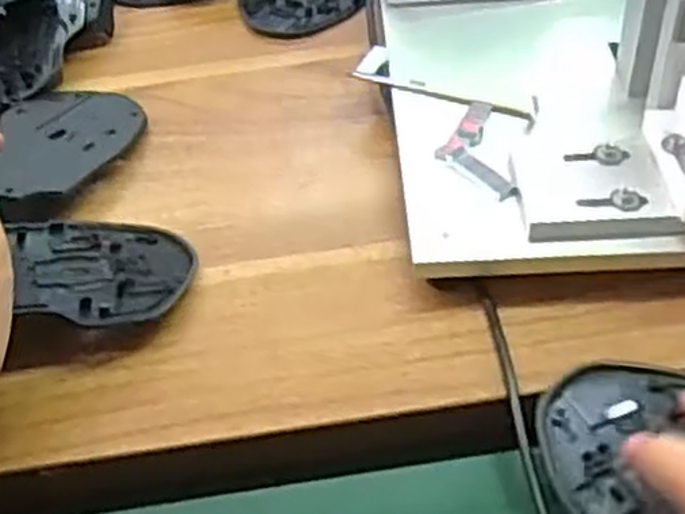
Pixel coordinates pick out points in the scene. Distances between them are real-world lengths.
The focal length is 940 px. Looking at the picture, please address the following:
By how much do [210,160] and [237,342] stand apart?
0.427ft

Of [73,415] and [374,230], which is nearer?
[73,415]

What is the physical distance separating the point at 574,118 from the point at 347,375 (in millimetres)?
170

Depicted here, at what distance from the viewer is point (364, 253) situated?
1.454 ft

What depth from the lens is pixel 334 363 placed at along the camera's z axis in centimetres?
40.2

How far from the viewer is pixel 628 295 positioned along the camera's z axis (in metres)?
0.414

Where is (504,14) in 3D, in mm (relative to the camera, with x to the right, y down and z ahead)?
(93, -141, 544)

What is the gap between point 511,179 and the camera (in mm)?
431

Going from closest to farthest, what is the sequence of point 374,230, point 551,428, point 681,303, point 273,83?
point 551,428 < point 681,303 < point 374,230 < point 273,83

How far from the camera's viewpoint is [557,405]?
0.375 meters

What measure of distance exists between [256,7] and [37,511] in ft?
1.145

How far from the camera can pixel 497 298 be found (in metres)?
0.416

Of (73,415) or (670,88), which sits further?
(670,88)

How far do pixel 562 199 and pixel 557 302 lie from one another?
4.4cm

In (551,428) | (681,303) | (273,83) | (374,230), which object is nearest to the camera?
(551,428)

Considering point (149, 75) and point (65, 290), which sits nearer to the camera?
point (65, 290)

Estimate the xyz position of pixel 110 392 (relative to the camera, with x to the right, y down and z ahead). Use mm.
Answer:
(-97, 56, 393)

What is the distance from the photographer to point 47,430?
1.242 feet

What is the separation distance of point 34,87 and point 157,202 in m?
0.120

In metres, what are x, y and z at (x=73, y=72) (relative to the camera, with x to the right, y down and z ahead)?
(-0.159, -0.109, 0.539)

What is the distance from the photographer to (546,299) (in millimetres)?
416

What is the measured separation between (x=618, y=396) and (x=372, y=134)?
20.3 centimetres

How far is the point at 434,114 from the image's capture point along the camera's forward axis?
469mm
